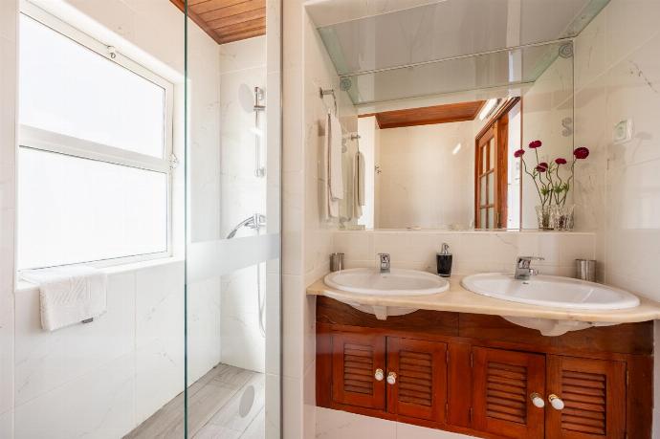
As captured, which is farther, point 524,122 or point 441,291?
point 524,122

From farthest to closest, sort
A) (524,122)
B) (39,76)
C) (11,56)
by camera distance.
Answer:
1. (524,122)
2. (39,76)
3. (11,56)

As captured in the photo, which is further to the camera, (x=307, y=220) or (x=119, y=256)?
(x=119, y=256)

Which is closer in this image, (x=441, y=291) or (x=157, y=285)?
(x=441, y=291)

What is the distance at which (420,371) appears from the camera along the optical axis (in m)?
1.18

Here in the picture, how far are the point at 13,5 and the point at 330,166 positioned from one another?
1.30 meters

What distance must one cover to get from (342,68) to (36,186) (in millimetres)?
1620

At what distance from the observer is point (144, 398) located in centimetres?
155

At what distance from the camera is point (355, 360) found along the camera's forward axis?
1268 mm

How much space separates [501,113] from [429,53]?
517 millimetres

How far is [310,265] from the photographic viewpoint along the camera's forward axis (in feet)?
4.33

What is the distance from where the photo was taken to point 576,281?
4.00 ft

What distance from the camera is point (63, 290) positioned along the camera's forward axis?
117 centimetres

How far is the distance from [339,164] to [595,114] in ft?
3.93

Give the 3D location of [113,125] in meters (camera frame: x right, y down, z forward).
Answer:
(-1.16, -0.50, 1.56)

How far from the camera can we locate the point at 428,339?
3.82ft

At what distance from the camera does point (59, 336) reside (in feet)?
3.91

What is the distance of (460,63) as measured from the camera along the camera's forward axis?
1600 millimetres

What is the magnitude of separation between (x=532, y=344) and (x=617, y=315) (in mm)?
274

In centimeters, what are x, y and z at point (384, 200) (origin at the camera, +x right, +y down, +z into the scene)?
(32, -11, 173)

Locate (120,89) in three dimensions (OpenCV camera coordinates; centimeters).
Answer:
(-115, -71, 159)

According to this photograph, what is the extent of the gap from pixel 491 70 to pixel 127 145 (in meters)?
2.05

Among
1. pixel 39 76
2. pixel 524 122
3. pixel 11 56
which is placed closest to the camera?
pixel 11 56
